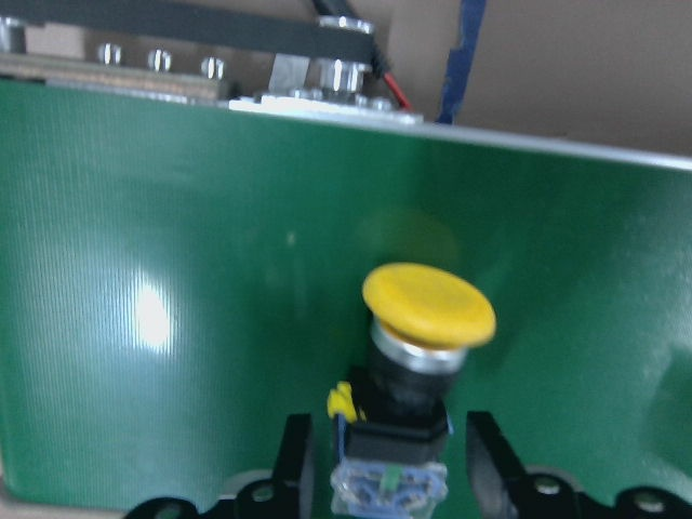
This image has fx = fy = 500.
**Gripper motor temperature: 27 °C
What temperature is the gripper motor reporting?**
The gripper motor is reporting 27 °C.

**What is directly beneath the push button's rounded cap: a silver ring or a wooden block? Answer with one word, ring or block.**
Ring

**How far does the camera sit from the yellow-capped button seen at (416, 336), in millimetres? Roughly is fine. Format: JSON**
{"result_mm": 144}

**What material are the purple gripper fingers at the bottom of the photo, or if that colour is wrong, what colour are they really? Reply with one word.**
Black

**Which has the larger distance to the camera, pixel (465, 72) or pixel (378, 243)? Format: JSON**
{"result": "pixel (465, 72)"}

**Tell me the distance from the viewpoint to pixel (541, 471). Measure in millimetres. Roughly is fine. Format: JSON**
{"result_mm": 126}

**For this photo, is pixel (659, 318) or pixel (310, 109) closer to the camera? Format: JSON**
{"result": "pixel (310, 109)"}

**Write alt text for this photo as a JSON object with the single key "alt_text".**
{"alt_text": "A push button with a rounded cap between two black gripper fingers, above a ridged surface"}

